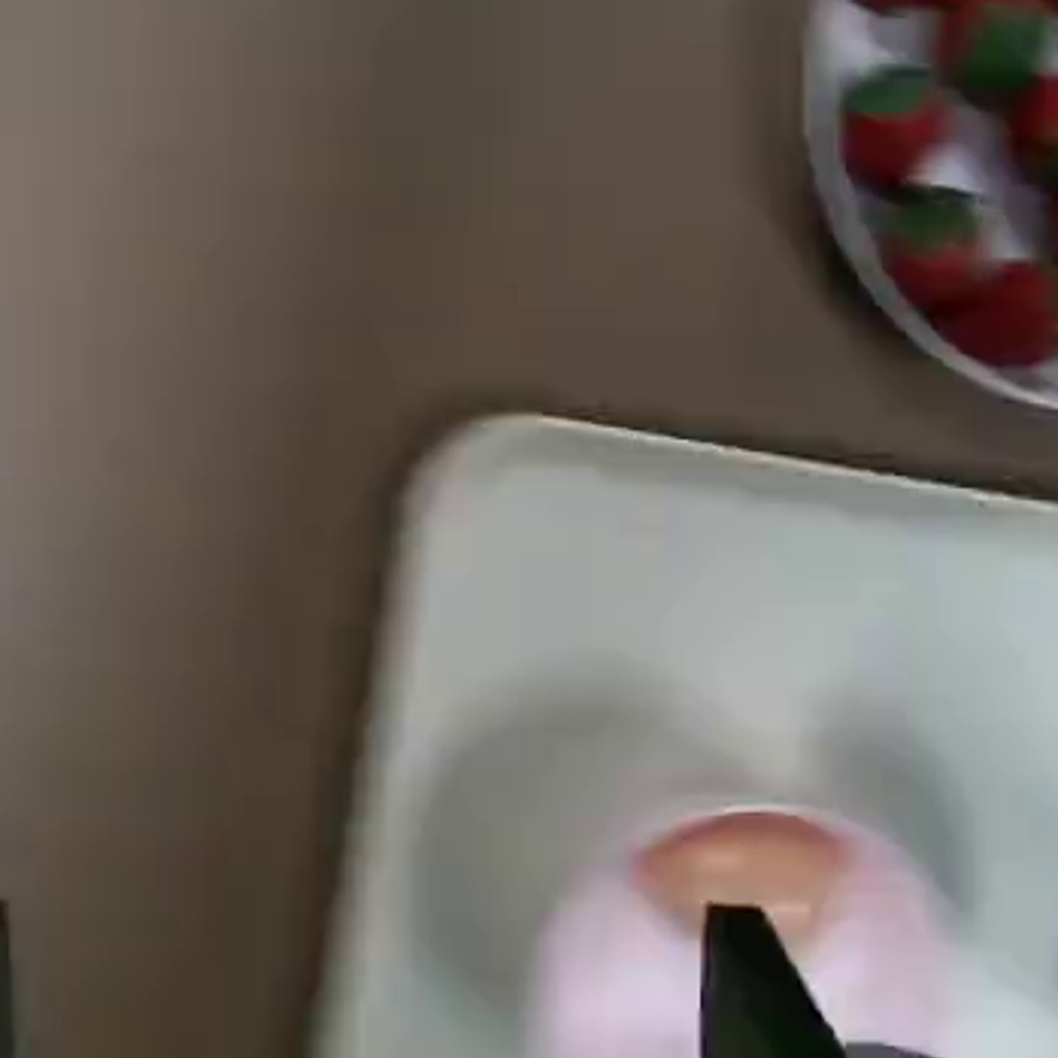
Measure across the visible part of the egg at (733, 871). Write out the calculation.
Real size ≈ 6.3 cm
Edges: (635, 865), (844, 878)
Size in pixels = sqrt((844 - 635)^2 + (878 - 865)^2) = 209 px
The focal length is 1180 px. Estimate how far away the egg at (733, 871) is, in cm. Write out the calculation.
Depth = focal length * real size / size in pixels = 1180 * 6.3 / 209 = 35.6 cm
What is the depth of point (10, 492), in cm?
33.8
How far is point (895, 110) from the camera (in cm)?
33.6
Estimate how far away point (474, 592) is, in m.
0.35
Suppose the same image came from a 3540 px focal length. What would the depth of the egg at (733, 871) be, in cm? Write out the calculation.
Depth = focal length * real size / size in pixels = 3540 * 6.3 / 209 = 106.7 cm
